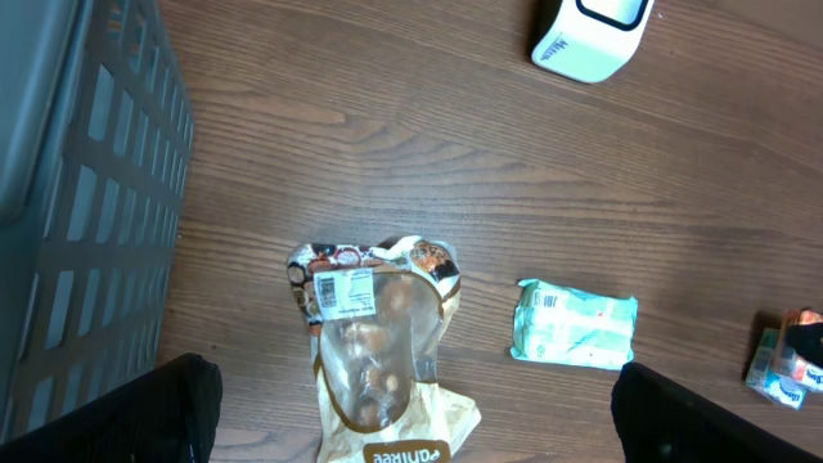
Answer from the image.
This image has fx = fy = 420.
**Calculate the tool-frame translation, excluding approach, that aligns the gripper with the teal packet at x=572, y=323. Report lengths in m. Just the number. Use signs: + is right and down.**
(+0.151, +0.179)

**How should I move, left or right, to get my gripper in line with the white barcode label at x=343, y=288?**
left

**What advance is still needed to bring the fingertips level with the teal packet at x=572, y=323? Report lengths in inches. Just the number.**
9.7

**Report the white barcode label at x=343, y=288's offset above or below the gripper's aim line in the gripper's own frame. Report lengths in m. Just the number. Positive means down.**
+0.118

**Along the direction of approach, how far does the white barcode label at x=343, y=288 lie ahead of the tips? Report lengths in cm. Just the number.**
21.5

